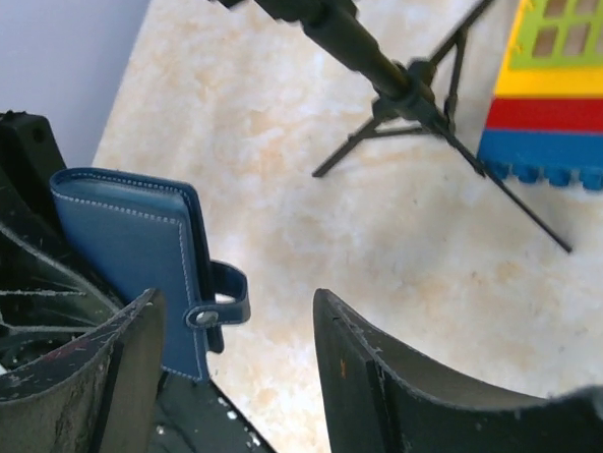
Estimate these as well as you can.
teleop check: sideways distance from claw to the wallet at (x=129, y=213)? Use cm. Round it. left: 5
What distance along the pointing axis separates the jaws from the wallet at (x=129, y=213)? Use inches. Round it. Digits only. 2
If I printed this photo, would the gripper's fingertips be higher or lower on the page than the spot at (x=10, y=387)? higher
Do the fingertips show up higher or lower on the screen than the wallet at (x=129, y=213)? lower
